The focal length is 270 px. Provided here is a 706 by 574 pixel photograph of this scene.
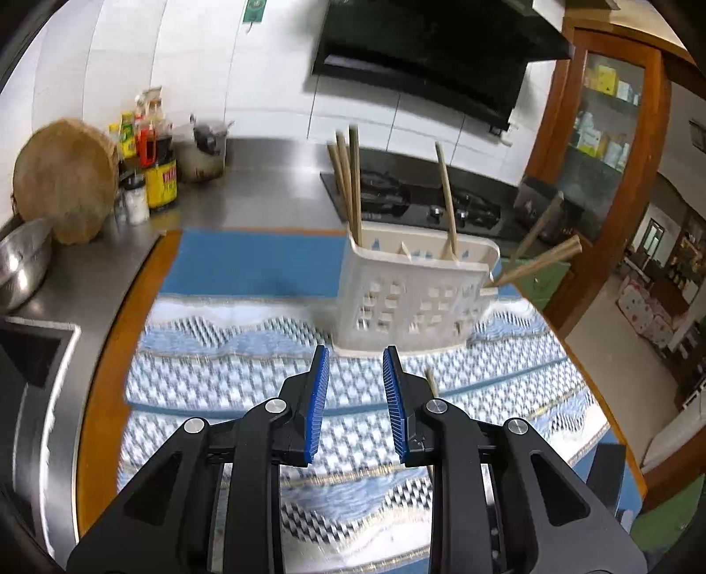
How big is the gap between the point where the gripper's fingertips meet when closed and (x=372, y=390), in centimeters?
17.5

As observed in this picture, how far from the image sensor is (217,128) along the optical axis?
648 millimetres

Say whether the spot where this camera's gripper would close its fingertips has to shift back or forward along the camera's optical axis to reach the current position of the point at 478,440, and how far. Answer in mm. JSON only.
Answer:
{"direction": "back", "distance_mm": 68}

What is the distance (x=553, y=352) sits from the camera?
1.260 feet

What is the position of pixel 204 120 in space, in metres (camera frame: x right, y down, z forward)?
(-0.552, -0.602, 0.743)

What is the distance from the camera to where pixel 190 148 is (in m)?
0.608

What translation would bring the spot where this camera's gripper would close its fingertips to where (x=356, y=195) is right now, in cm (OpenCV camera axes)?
(0.0, -11.5, 10.4)

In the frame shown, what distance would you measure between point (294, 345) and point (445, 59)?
109.7 cm

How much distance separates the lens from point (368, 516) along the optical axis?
0.177 m

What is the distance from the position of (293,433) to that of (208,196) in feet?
2.476

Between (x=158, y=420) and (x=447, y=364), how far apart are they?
350mm

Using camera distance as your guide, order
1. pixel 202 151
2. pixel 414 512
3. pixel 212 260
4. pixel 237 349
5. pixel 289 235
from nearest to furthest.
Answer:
pixel 414 512 → pixel 237 349 → pixel 212 260 → pixel 289 235 → pixel 202 151

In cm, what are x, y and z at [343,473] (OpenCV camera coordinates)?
(-1.2, 17.3, 20.9)

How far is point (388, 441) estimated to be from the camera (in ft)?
0.794

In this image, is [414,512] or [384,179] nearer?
[414,512]

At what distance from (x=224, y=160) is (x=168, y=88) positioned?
411 mm

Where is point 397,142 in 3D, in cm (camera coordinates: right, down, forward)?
(17.0, -58.6, 100.3)

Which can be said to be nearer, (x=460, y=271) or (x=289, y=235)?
(x=460, y=271)

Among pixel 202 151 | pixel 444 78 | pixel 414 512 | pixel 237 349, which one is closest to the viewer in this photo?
pixel 414 512

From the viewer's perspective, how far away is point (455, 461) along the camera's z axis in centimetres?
5.4

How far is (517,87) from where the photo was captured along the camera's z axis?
2.660 ft

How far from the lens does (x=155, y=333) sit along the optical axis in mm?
270

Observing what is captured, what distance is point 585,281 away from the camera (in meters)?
0.949

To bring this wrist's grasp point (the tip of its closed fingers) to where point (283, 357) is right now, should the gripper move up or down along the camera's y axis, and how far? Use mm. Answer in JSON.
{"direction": "down", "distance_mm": 47}

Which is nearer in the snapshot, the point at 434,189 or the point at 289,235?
the point at 289,235

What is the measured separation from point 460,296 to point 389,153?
2.961ft

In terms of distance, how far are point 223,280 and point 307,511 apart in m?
0.328
